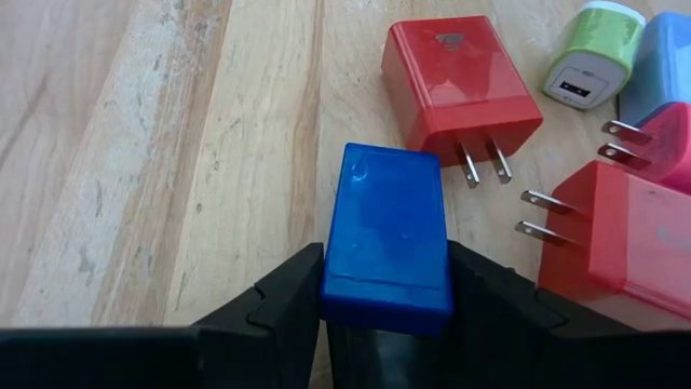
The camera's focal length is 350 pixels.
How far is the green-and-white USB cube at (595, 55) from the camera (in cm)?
13.2
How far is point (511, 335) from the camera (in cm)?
6.7
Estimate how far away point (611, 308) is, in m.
0.107
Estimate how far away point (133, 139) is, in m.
0.137
